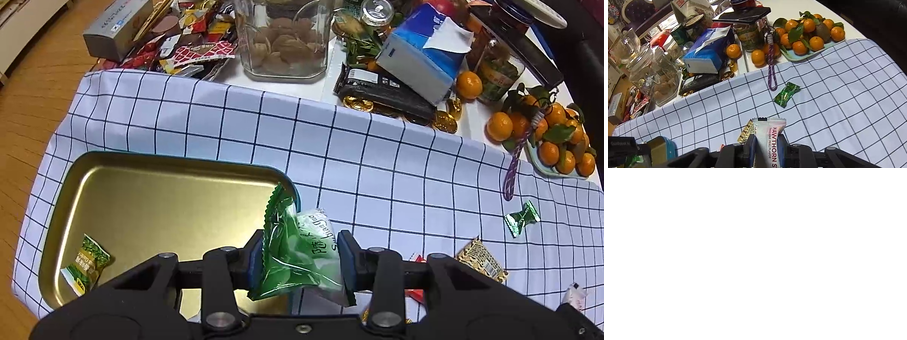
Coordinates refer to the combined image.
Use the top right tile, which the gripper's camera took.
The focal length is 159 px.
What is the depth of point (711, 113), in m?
0.369
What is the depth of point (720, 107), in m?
0.371
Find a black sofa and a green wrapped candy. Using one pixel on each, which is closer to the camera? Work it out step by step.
Black sofa: at (880, 2), depth ≈ 47.7 cm
Green wrapped candy: at (786, 94), depth ≈ 32.9 cm
Compare the depths: 32.9 < 47.7
Closer: green wrapped candy
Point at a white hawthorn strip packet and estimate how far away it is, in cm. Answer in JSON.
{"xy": [770, 147], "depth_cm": 12.4}
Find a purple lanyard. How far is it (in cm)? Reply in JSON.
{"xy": [771, 70], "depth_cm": 37.7}
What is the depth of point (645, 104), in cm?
42.0
